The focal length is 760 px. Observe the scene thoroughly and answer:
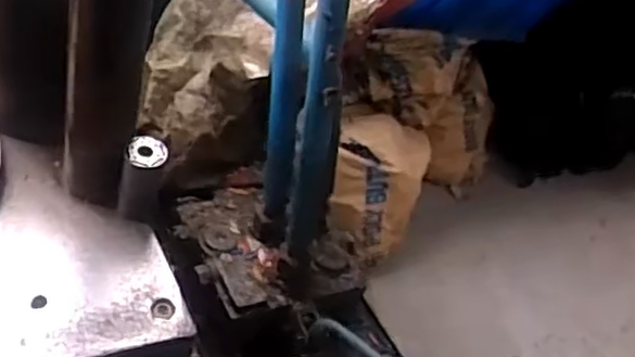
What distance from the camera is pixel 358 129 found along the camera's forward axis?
1248mm

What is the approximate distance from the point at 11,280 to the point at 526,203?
111.7 centimetres

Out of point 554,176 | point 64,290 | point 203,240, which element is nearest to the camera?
point 64,290

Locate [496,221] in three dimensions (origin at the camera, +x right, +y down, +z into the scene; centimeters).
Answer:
(30.1, 7.7, 145.0)

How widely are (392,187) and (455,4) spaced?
29.8 centimetres

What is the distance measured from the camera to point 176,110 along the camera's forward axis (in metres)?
0.853

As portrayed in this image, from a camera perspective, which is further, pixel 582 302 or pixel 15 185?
pixel 582 302

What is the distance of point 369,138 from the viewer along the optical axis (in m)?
1.243

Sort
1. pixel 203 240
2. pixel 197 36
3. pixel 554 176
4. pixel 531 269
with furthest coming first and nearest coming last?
pixel 554 176 → pixel 531 269 → pixel 197 36 → pixel 203 240

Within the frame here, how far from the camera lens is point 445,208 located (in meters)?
1.423

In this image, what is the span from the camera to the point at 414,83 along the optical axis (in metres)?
1.303

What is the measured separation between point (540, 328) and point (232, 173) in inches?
26.41

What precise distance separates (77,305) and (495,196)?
3.412 ft

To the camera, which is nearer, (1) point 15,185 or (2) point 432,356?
(1) point 15,185

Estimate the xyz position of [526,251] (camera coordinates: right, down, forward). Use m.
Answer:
(0.339, 0.123, 1.404)

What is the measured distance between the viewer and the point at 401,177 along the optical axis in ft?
4.084

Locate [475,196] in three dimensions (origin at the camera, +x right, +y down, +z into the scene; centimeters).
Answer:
(27.5, 3.4, 149.0)

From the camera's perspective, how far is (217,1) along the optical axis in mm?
911

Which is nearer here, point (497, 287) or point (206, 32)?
point (206, 32)

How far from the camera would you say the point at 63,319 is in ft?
1.963

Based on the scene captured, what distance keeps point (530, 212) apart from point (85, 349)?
1.087 m

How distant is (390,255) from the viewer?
1312mm

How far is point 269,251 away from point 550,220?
84.1 centimetres
